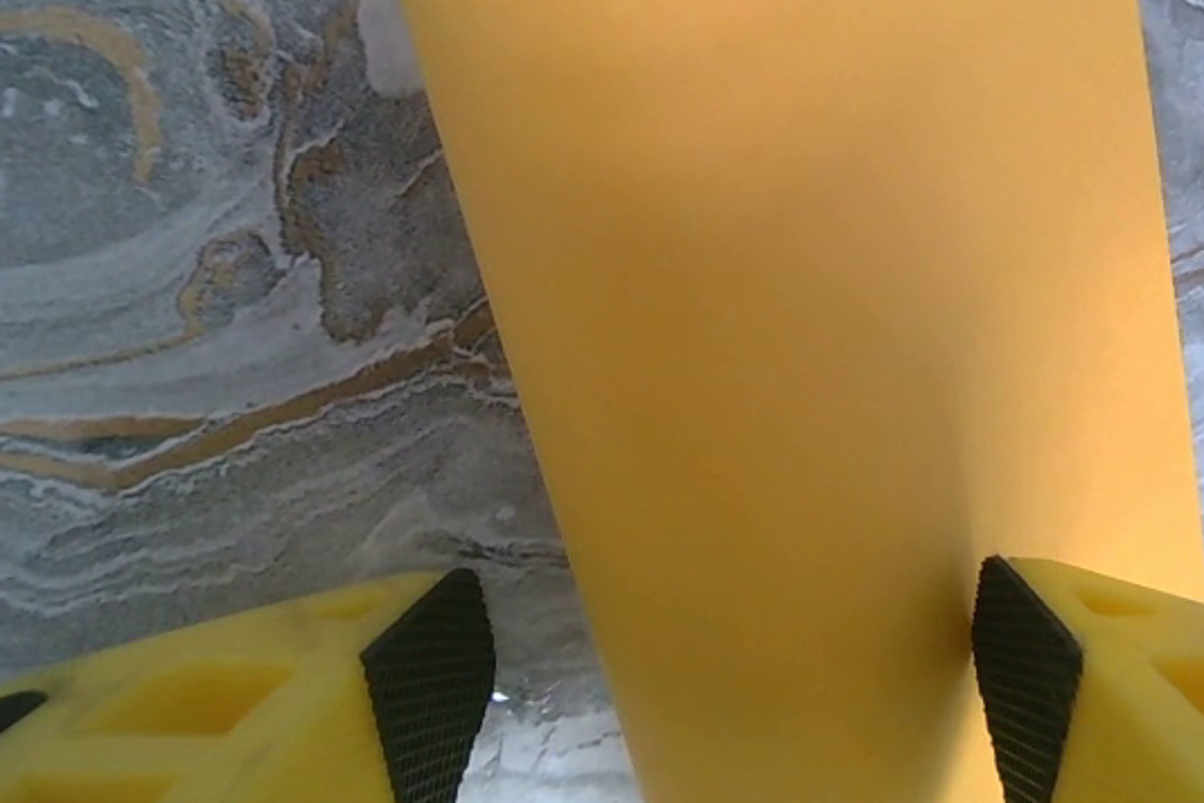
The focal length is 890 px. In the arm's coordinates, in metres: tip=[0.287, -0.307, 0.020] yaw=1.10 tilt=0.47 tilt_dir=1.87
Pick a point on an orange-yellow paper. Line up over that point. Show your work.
Orange-yellow paper: pixel (774, 7)
Where the gripper would land: (724, 607)
Offset right in the picture ≈ 0.004 m
Offset up in the picture ≈ 0.061 m
Picture right, in the arm's axes = (cos(yaw), sin(yaw)) = (cos(1.10), sin(1.10)) = (0.454, 0.891)
Picture up, in the arm's axes = (-sin(yaw), cos(yaw)) = (-0.891, 0.454)
Move = offset right * picture right + offset up * picture up = 0.004 * (0.454, 0.891) + 0.061 * (-0.891, 0.454) = (-0.053, 0.031) m
Target = tip + move = (0.287, -0.307) + (-0.053, 0.031) = (0.234, -0.276) m
Length of the move = sqrt((-0.053)^2 + 0.031^2) = 0.061 m
Lined up before the move (within 0.02 m)? 0.061 >= 0.02, so no
